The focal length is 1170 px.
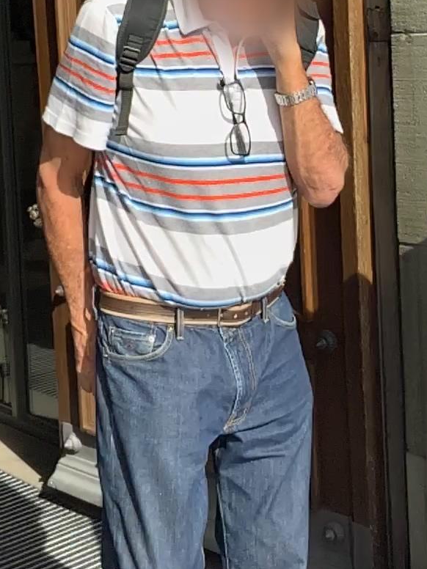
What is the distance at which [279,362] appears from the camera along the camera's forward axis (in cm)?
220

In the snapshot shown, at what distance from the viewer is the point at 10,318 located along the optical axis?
462 centimetres

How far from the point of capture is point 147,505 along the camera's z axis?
79.3 inches

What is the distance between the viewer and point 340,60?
279 centimetres

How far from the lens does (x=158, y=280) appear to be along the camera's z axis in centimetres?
198

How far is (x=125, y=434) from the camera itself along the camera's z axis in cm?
203

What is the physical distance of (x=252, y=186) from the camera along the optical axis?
1992mm

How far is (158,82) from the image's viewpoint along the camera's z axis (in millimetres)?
1903
